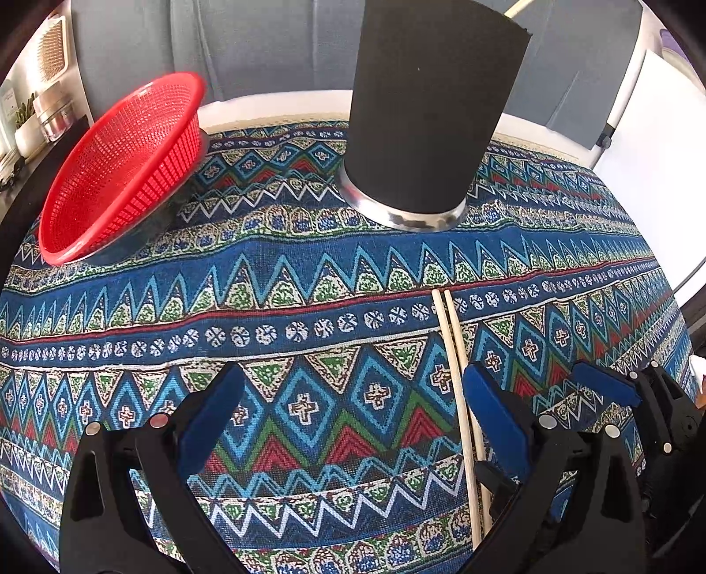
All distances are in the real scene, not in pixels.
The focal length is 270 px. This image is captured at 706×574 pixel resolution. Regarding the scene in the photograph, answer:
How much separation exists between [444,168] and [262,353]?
158 millimetres

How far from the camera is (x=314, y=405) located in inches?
4.91

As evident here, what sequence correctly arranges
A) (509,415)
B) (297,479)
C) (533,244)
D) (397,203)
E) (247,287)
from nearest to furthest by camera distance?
(509,415)
(297,479)
(247,287)
(397,203)
(533,244)

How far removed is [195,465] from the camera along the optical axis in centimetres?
6.0

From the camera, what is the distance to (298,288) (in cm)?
15.9

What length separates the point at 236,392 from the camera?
0.100 m

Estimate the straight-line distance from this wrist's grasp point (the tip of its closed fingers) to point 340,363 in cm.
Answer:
1.0

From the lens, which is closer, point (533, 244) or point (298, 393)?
point (298, 393)

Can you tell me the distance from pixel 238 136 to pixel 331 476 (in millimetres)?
313

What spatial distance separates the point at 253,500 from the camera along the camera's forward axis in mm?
94

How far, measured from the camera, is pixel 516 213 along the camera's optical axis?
225 millimetres

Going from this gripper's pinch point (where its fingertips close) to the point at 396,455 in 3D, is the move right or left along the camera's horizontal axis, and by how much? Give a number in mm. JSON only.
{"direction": "right", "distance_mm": 22}

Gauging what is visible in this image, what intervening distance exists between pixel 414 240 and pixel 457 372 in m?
0.097

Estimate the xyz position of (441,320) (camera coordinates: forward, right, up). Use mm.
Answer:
(157, 54, -20)

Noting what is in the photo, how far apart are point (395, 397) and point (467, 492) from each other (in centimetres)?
7.0

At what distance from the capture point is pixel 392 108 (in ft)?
0.434

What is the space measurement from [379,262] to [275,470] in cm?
13.6

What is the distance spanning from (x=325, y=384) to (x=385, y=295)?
0.064m

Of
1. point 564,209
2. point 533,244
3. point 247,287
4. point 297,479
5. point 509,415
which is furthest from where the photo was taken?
point 564,209

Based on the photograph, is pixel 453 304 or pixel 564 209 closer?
pixel 453 304

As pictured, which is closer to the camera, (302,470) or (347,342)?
(302,470)

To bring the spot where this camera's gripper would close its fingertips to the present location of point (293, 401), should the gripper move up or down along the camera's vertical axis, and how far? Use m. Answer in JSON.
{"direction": "down", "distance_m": 0.021}

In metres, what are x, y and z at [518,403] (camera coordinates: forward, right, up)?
(0.074, 0.057, -0.040)

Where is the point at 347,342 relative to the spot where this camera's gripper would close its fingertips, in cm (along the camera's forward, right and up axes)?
(1.3, -0.2, 0.6)

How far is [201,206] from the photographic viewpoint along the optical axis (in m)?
0.187

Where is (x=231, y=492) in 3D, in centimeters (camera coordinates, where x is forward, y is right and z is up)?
(9.4, -5.8, -9.9)

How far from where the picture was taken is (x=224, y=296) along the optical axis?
0.147m
